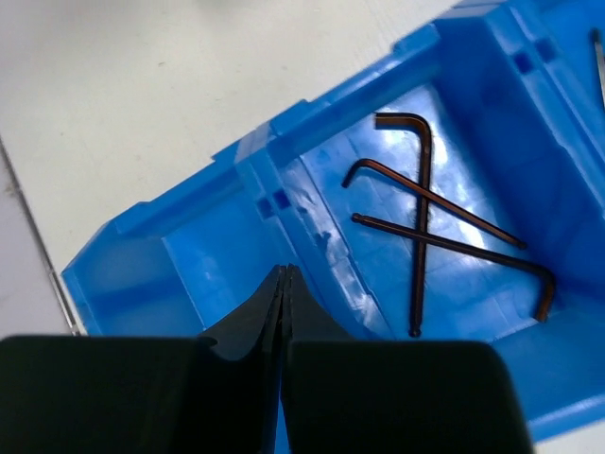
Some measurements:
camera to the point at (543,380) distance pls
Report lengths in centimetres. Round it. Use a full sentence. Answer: From the lens, the point at (543,380) is about 21cm away.
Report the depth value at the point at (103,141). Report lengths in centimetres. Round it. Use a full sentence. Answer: The point at (103,141) has a depth from the camera of 36cm.
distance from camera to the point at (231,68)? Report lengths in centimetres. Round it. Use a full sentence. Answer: Along the camera's viewing axis, the point at (231,68) is 33cm out.
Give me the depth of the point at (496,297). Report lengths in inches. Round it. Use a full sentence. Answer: In camera coordinates, the point at (496,297) has a depth of 11in.
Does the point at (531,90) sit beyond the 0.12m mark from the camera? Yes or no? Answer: yes
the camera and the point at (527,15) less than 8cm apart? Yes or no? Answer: no
